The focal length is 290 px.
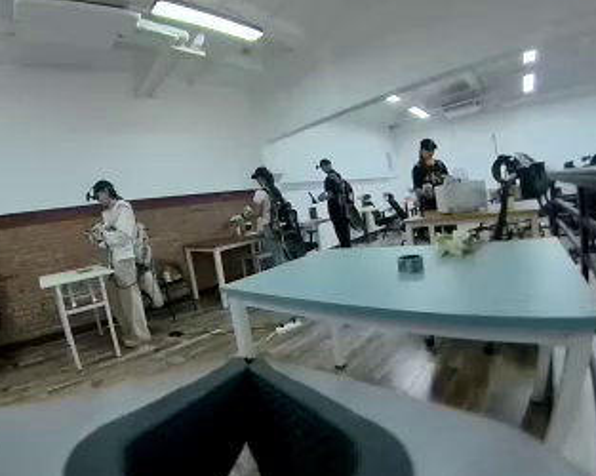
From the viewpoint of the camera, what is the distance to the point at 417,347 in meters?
1.84

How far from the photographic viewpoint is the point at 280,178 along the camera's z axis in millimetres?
4708

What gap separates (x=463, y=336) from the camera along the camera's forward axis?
0.61m

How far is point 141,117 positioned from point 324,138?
12.042 feet

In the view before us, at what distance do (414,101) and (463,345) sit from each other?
17.404ft

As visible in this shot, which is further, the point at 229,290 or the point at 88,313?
the point at 88,313

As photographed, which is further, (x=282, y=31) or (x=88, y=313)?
(x=282, y=31)

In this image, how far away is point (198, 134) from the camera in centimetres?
368.1

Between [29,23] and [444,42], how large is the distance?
12.184 feet

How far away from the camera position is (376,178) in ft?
21.03

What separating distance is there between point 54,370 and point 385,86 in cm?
427.1

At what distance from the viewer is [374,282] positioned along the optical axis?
37.59 inches

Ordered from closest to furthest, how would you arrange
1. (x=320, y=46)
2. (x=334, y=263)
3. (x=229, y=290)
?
(x=229, y=290)
(x=334, y=263)
(x=320, y=46)

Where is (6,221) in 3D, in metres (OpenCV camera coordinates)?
(-2.918, -0.131, 2.012)

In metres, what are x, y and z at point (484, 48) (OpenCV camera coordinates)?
(1.848, -1.741, 2.266)

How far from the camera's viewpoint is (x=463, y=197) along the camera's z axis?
99.51 inches

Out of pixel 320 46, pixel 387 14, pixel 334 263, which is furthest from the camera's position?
pixel 320 46

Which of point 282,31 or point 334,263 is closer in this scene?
point 334,263

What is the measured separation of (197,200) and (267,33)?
2376 mm

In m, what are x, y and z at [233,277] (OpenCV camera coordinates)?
(-0.932, 0.577, 4.094)

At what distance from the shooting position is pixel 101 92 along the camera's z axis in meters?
2.70

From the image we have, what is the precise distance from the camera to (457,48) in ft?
7.93

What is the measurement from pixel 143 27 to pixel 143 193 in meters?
1.91
